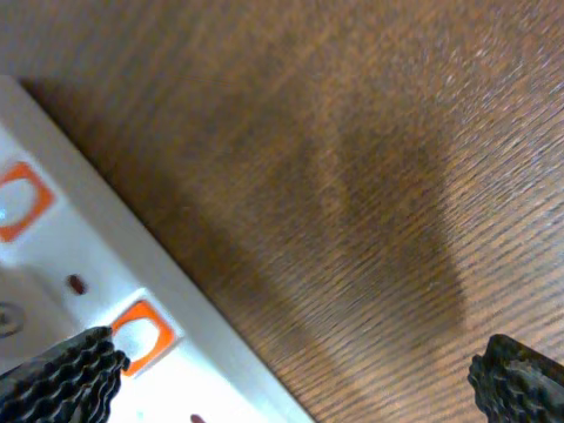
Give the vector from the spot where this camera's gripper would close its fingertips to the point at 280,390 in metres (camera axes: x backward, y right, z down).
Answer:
(-0.033, -0.005, 0.025)

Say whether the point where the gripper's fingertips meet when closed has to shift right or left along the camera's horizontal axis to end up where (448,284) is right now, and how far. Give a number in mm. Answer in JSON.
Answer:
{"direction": "right", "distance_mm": 42}

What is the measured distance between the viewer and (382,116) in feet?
0.323

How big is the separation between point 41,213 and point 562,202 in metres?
0.141

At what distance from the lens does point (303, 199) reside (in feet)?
0.366

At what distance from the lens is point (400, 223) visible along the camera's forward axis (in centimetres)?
10.4

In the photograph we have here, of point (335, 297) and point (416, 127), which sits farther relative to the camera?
point (335, 297)

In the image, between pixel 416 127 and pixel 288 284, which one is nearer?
pixel 416 127

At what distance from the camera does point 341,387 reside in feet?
0.409

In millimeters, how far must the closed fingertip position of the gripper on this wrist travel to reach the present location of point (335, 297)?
26

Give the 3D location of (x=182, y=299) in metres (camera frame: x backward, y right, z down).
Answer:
(-0.122, -0.031, 0.028)

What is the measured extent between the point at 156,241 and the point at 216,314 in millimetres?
32

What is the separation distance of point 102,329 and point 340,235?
0.066 m

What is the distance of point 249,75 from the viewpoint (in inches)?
4.24

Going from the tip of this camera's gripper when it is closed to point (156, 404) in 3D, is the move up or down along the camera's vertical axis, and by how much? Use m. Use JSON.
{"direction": "down", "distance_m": 0.024}

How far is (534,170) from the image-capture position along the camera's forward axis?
89mm

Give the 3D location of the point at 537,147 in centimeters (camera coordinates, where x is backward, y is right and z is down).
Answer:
(-8.8, 6.1, -1.5)

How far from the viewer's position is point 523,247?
0.310 ft

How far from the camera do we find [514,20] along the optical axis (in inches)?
3.27

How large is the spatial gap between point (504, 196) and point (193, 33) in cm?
9.6

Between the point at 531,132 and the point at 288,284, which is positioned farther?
the point at 288,284

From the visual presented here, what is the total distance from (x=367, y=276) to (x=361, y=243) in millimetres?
10

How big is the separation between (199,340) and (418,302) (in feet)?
0.218

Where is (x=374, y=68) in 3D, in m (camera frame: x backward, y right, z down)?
(-0.096, 0.024, -0.036)

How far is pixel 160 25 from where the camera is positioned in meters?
0.113
